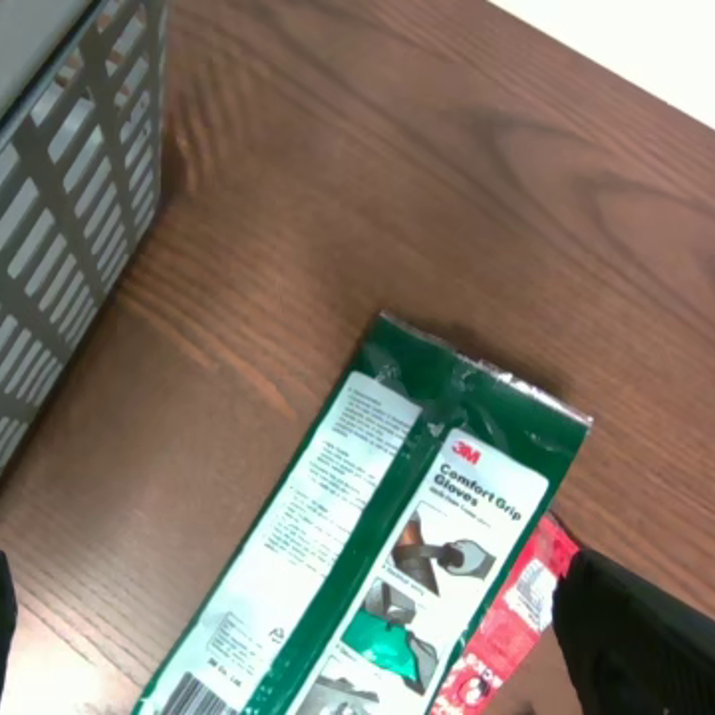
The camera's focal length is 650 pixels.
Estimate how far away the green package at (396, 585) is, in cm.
35.7
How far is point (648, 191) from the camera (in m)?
0.462
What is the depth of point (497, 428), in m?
0.368
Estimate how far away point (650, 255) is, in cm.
45.2
